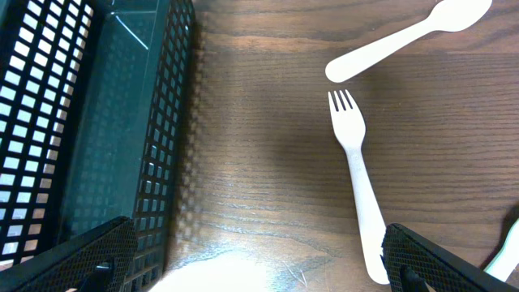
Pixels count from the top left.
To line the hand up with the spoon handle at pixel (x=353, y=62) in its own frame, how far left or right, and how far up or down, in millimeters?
Right: 87 mm; up: 41 mm

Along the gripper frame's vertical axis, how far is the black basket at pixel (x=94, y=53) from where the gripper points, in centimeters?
Up: 4.5 cm

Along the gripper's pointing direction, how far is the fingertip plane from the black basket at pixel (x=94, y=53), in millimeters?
206 mm

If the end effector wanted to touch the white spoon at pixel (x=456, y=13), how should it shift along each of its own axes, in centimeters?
Right: 18.0 cm; up: 8.2 cm; forward: 19.5 cm

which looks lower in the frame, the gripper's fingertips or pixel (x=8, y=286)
Pixel (x=8, y=286)

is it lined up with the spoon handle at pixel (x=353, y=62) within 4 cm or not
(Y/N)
N

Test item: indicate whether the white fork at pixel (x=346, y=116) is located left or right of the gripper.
Right

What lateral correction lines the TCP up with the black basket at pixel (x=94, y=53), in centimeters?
Left: 16.6 cm

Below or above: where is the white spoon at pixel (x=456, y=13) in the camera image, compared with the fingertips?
Above

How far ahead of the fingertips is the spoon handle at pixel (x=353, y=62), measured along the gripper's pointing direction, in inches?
7.0 in

